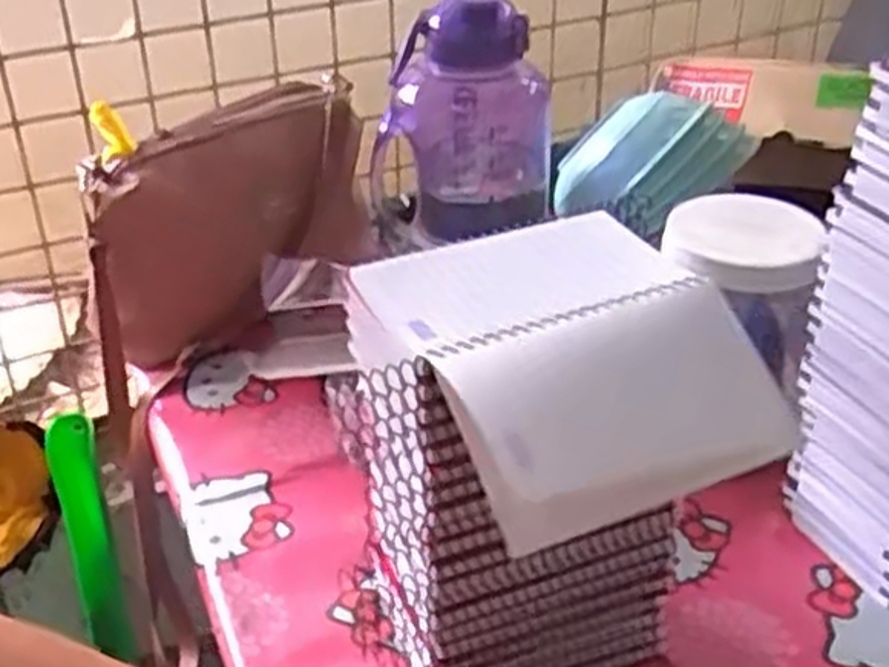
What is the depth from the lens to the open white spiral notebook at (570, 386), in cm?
44.8
